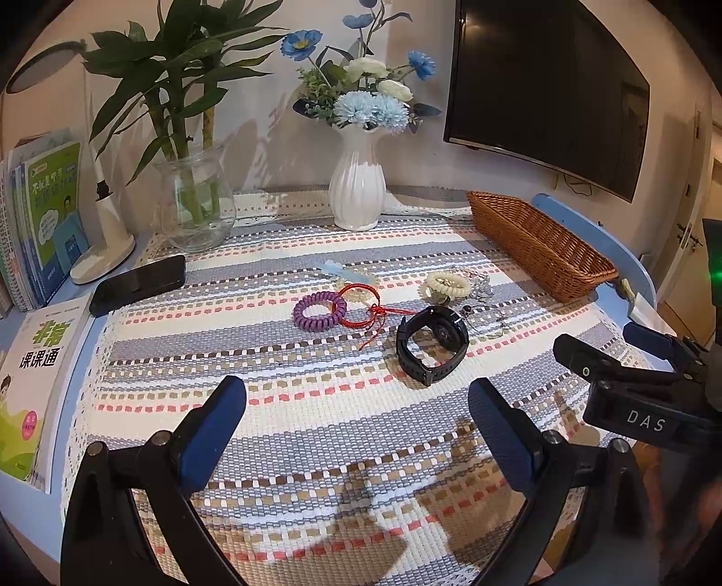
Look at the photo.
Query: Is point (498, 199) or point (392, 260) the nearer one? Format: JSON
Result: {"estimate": "point (392, 260)"}
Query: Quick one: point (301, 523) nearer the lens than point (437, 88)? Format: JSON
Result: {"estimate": true}
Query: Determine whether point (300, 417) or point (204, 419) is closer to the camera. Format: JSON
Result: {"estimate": "point (204, 419)"}
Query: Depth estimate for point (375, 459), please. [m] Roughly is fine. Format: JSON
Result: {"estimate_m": 0.18}
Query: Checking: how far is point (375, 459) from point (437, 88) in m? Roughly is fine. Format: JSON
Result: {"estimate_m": 0.60}
